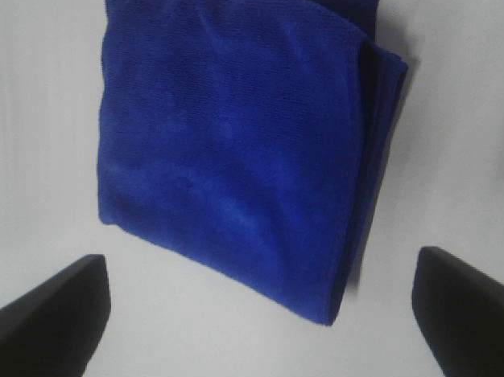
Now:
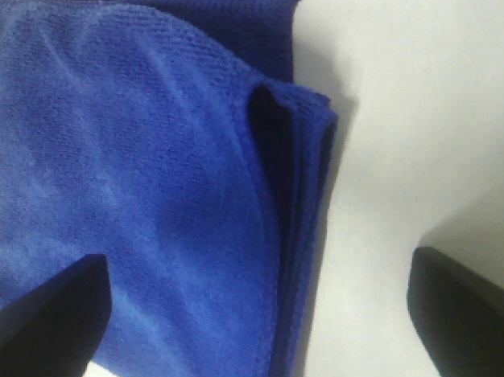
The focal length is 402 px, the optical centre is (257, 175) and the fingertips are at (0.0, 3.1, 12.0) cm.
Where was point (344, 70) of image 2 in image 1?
[412, 39]
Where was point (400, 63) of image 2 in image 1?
[450, 35]
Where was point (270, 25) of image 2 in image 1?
[363, 7]
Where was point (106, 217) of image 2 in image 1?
[222, 147]
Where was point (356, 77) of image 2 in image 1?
[419, 44]
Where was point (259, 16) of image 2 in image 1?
[354, 2]
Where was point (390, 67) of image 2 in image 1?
[443, 38]
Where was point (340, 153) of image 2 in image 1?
[404, 96]
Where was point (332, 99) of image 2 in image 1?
[402, 57]
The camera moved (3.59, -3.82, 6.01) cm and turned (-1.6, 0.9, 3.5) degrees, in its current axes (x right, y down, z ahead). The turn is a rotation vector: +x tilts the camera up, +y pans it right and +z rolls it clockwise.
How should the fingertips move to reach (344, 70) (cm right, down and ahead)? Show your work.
Match in image 1: (412, 39)
Lens distortion: small
Without the rotation = (412, 39) rotated by (1.6, -0.9, -3.5) degrees = (397, 18)
Parallax in x = 397 − 344 = 53 px
Pixels from centre = 397 − 257 = 140 px
Depth = (focal length × move right − pixels from centre × move ahead) ÷ parallax = (402 × 3.59 − 140 × 6.01) ÷ 53 = (1443.18 − 841.4) ÷ 53 = 601.78 ÷ 53 = 11.4 cm
Right of the camera = (x − centre x) × depth ÷ focal length = (344 − 257) × 11.4 ÷ 402 = 2.5 cm
Down from the camera = (y − centre y) × depth ÷ focal length = (70 − 175) × 11.4 ÷ 402 = -3.0 cm
Offset = (right, down, depth) − fingertips = (2.5, -3.0, 11.4) − (0.0, 3.1, 12.0) = (2.5, -6.1, -0.6) cm
Is that point where the fingertips would close? no
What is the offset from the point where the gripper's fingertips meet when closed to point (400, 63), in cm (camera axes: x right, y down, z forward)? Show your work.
Match in image 1: (450, 35)
Lens distortion: small
Without the rotation = (450, 35) rotated by (1.6, -0.9, -3.5) degrees = (435, 12)
Parallax in y = 12 − 63 = -51 px
Pixels from centre = 12 − 175 = -163 px
Depth = (focal length × move down − pixels from centre × move ahead) ÷ parallax = (402 × (-3.82) − (-163) × 6.01) ÷ (-51) = (-1535.64 − (-979.63)) ÷ (-51) = -556.01 ÷ (-51) = 10.9 cm
Right of the camera = (x − centre x) × depth ÷ focal length = (400 − 257) × 10.9 ÷ 402 = 3.9 cm
Down from the camera = (y − centre y) × depth ÷ focal length = (63 − 175) × 10.9 ÷ 402 = -3.0 cm
Offset = (right, down, depth) − fingertips = (3.9, -3.0, 10.9) − (0.0, 3.1, 12.0) = (3.9, -6.1, -1.1) cm
Is that point where the fingertips would close? no
